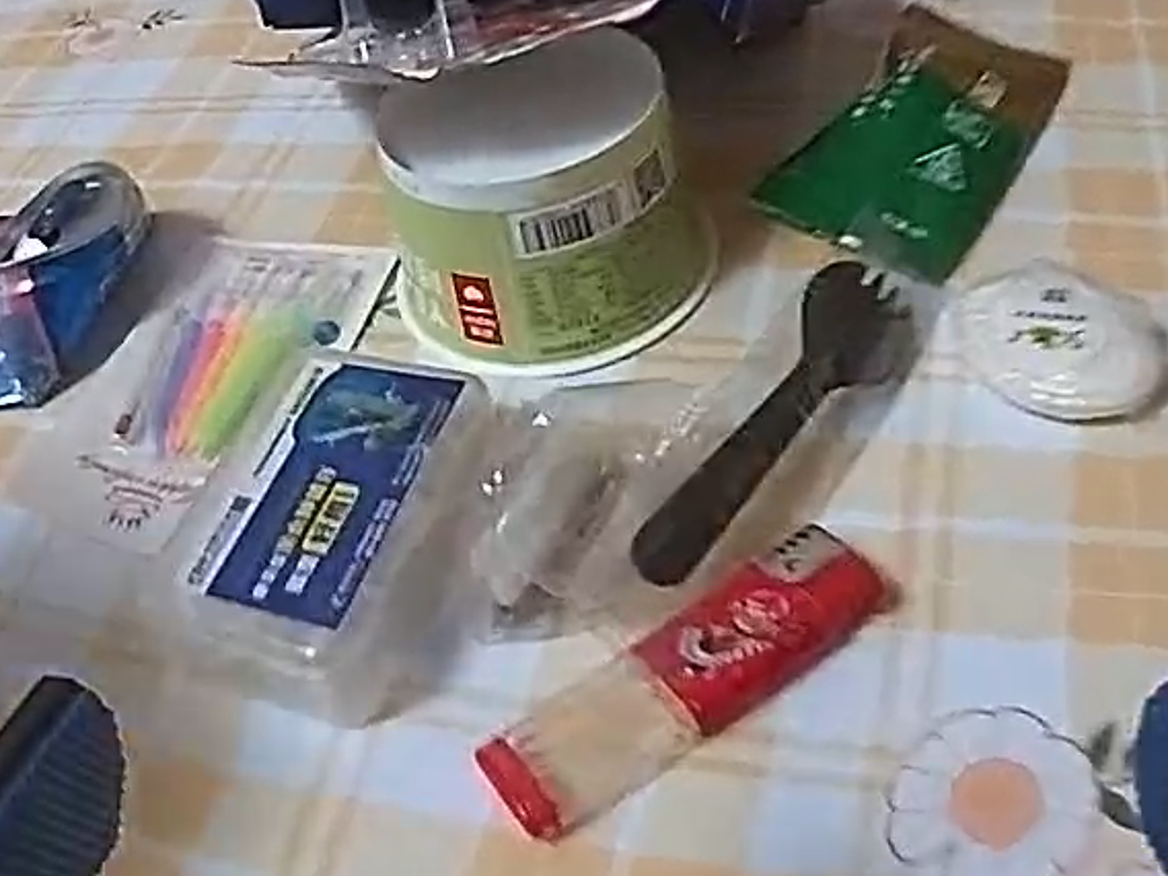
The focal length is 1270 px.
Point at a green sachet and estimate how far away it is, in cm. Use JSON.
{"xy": [911, 165], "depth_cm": 33.0}
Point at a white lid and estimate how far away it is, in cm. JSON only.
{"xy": [478, 136], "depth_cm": 29.1}
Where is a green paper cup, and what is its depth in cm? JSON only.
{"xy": [556, 249], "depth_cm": 29.1}
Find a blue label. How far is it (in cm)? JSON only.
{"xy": [340, 471], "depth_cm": 25.9}
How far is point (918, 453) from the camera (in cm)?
27.7
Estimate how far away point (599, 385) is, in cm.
30.5
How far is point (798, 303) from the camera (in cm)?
31.6
